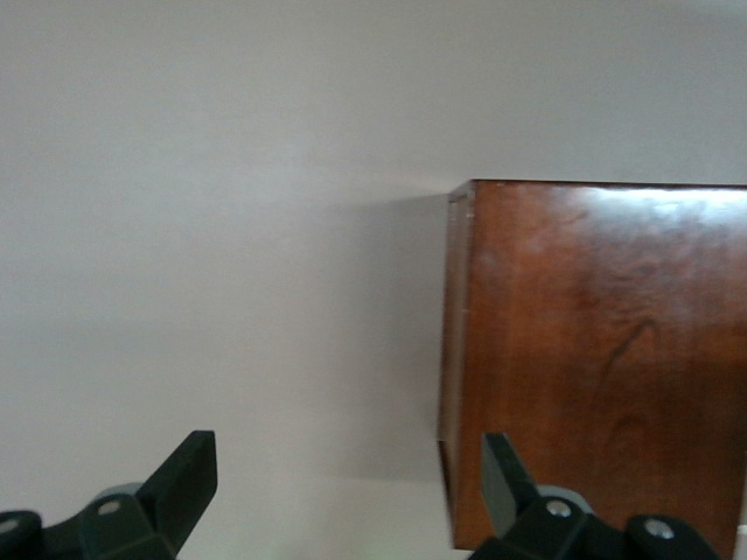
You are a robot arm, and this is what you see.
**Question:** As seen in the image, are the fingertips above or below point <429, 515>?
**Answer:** above

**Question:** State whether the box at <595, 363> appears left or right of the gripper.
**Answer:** right

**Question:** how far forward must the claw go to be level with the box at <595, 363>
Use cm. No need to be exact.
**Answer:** 23 cm

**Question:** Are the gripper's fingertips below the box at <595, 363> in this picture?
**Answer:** yes

